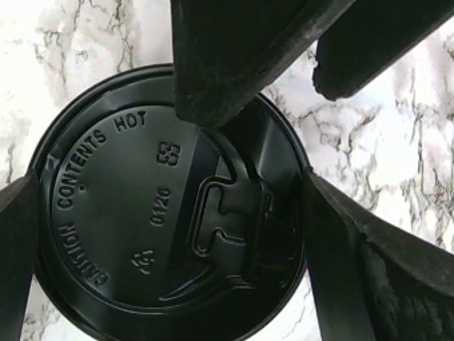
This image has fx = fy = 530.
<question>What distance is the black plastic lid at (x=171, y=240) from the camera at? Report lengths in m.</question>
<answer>Depth: 0.150 m.</answer>
